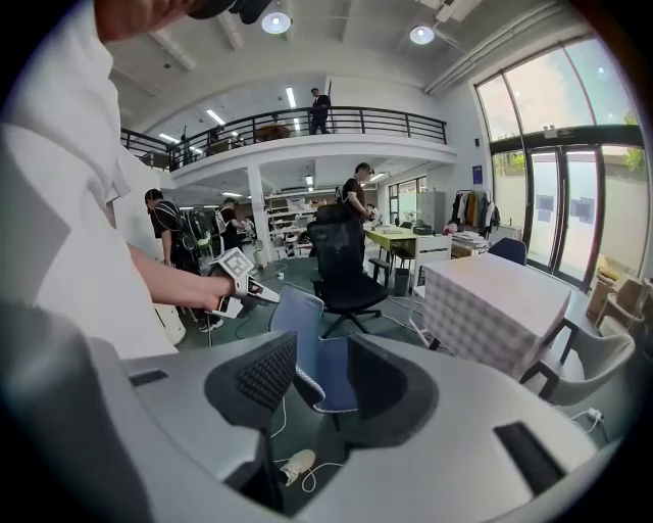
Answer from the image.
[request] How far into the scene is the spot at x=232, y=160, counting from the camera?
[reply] Around 116.6 in
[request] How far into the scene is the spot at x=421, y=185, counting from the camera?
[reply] Around 184.9 in
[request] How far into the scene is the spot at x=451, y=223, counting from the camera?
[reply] Around 123.8 in
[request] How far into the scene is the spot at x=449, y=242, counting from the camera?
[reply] Around 43.5 in
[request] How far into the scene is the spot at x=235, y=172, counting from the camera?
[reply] Around 134.9 in
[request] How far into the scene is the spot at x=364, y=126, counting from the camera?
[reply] Around 118.7 in
